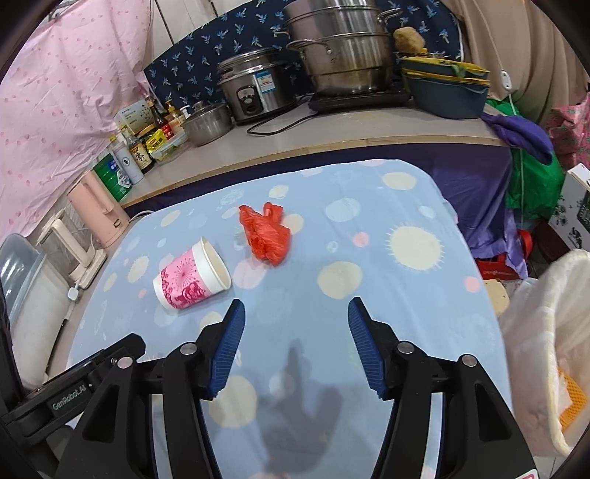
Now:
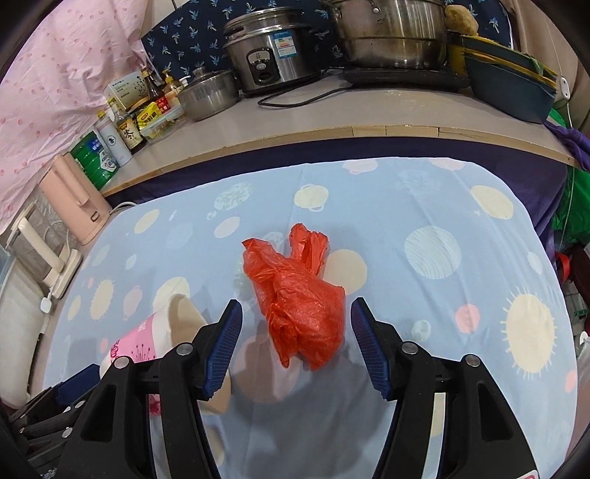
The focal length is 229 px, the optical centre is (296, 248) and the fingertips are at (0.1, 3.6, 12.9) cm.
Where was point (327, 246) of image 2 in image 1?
[283, 212]
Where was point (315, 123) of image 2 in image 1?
[290, 145]
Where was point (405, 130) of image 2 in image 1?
[343, 145]
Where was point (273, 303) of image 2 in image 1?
[253, 232]
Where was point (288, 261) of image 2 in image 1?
[260, 215]
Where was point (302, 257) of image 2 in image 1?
[269, 215]
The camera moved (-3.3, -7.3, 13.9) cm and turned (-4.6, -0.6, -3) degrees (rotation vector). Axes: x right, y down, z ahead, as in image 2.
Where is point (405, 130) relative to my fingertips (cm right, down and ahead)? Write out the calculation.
In image 1: (343, 145)
Lens distortion: too large to triangulate
Estimated depth ≈ 23.5 cm
Right of the camera ≈ 13.6 cm
Down from the camera ≈ -14.6 cm
Offset = (right, down, depth) − fingertips = (13.6, -14.6, 23.5) − (0.1, 3.6, 12.9) = (13.5, -18.2, 10.6) cm
Between the fingers? no
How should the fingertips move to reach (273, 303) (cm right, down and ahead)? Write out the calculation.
In image 1: (253, 232)
Lens distortion: small
With the camera's turn undone = (253, 232) rotated by (4.6, 0.6, 3) degrees = (256, 211)
Parallax in y = 211 − 303 = -92 px
Pixels from centre = 211 − 248 = -37 px
Depth = (focal length × move down − pixels from centre × move ahead) / parallax = (229 × (-7.3) − (-37) × 13.9) / (-92) = (-1671.7 − (-514.3)) / (-92) = -1157.4 / (-92) = 12.6 cm
Right of the camera = (x − centre x) × depth / focal length = (273 − 296) × 12.6 / 229 = -1.3 cm
Down from the camera = (y − centre y) × depth / focal length = (303 − 248) × 12.6 / 229 = 3.0 cm
Offset = (right, down, depth) − fingertips = (-1.3, 3.0, 12.6) − (0.1, 3.6, 12.9) = (-1.4, -0.6, -0.3) cm
Between the fingers? yes
